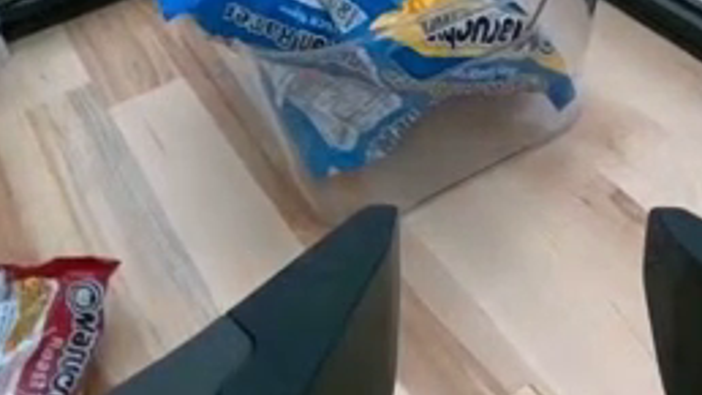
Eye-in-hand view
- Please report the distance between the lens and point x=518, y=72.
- about 14.9 inches
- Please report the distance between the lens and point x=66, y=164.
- about 17.8 inches
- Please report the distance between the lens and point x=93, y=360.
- about 14.2 inches
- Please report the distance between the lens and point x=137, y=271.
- about 15.5 inches
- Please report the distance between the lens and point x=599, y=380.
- about 12.7 inches
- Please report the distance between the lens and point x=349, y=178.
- about 16.0 inches
